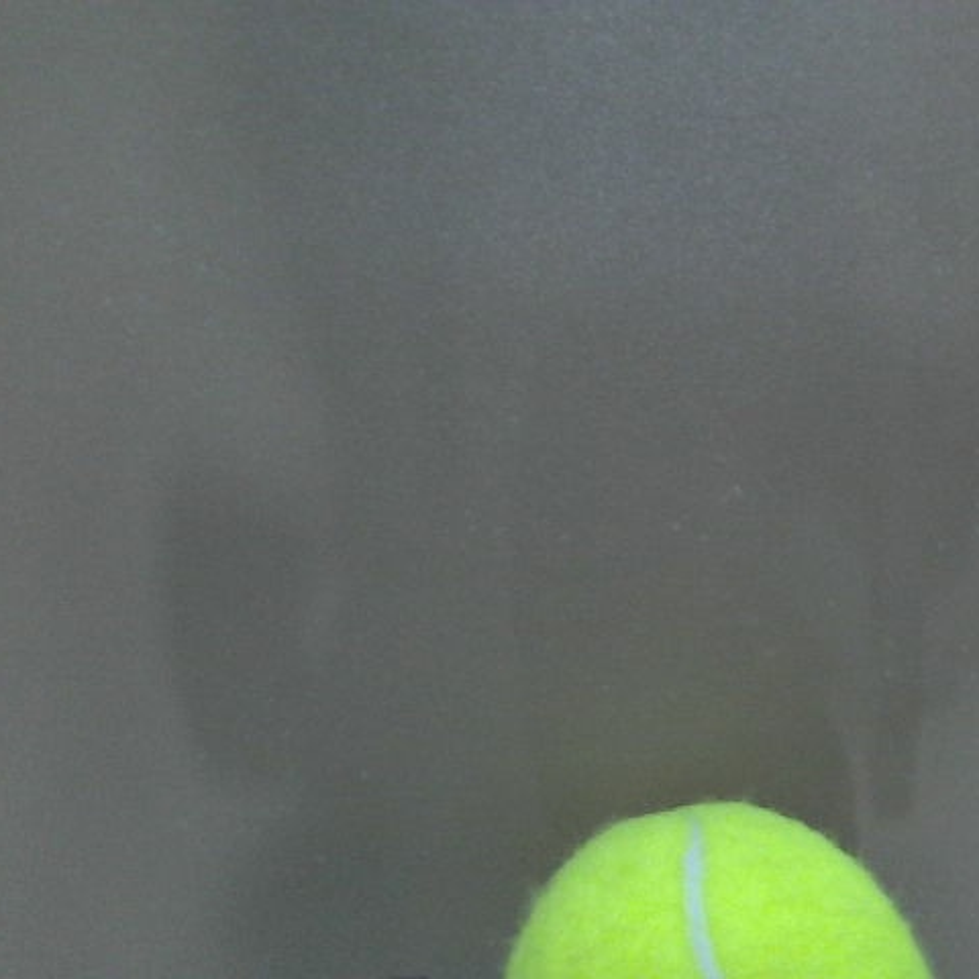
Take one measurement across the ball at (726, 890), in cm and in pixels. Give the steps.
Physical size ~ 5.4 cm
Endpoints: (543, 890), (882, 890)
Size in pixels = 882 - 543 = 339 px
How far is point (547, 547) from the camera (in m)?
0.184
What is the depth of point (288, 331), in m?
0.176
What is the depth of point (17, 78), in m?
0.169
